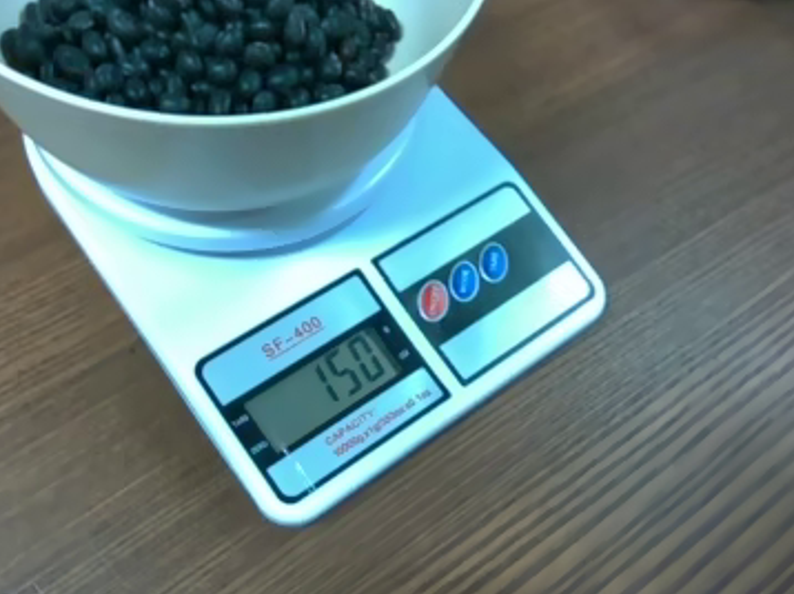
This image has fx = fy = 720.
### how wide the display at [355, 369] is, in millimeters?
approx. 21 millimeters

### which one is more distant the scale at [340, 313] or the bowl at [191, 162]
the scale

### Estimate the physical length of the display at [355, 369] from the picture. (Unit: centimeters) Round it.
approx. 5 centimeters

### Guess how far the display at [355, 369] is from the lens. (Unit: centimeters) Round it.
approx. 24 centimeters

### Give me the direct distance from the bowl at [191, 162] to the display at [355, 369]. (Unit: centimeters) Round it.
approx. 9 centimeters

